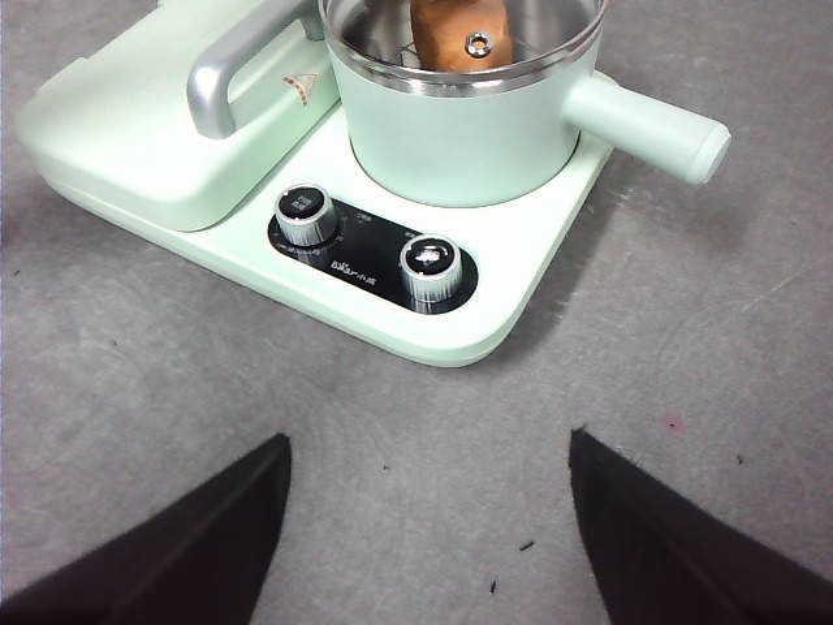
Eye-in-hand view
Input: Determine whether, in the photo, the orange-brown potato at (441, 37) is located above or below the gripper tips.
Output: The orange-brown potato at (441, 37) appears above the gripper tips in the photo.
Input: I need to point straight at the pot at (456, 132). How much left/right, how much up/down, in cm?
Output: Move 1.5 cm right and 4.8 cm up to align with the pot at (456, 132).
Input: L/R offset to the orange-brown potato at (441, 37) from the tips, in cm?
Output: Estimate: 0.8 cm right.
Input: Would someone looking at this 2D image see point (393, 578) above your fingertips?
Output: No.
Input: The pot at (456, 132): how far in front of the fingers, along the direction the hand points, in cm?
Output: Something like 22.1 cm.
